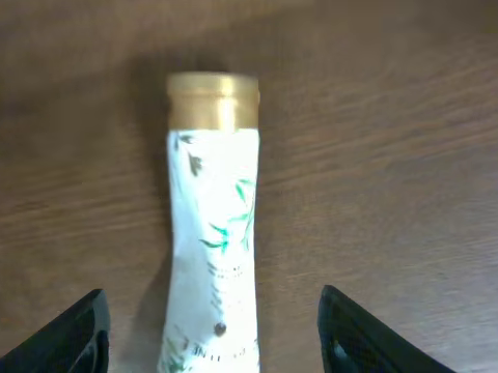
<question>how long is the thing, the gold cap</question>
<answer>45 millimetres</answer>
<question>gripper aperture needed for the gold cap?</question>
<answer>27 millimetres</answer>
